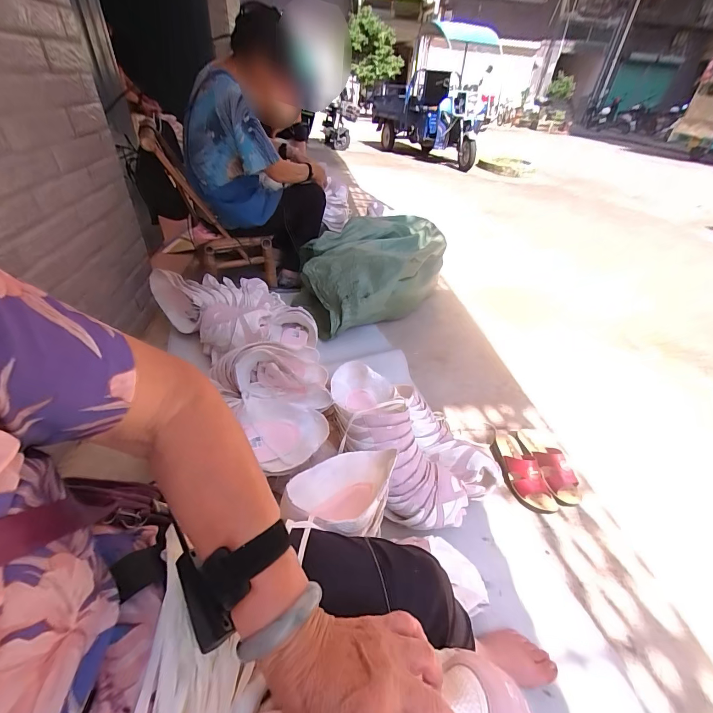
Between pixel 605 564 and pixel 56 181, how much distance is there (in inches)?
58.74

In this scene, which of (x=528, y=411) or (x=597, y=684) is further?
(x=528, y=411)

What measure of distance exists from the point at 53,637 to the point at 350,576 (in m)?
0.24

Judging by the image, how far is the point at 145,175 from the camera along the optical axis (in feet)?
4.36

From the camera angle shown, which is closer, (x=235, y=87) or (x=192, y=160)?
(x=235, y=87)

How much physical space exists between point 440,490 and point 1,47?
1.22 m

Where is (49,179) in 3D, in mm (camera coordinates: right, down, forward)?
(-672, -387, 774)

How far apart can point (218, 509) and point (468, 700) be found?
0.23 metres

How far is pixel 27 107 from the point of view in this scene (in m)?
0.73

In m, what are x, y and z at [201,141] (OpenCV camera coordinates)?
(-0.515, -0.717, 1.176)

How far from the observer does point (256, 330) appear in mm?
1070

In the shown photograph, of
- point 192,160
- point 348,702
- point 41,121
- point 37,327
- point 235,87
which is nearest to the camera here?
point 37,327

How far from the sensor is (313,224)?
4.931 ft

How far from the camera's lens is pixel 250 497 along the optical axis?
26.2cm

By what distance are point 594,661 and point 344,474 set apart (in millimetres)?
579

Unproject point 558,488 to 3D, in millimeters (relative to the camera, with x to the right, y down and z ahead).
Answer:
(512, 335, 898)

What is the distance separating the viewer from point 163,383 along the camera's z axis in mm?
251

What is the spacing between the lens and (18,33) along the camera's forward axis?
718mm

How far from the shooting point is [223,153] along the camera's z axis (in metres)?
1.19

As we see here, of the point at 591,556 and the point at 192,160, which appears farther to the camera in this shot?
the point at 192,160

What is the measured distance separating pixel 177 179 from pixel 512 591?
1.52m

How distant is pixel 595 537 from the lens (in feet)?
2.73

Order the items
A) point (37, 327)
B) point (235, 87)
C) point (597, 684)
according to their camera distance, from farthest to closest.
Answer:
point (235, 87)
point (597, 684)
point (37, 327)
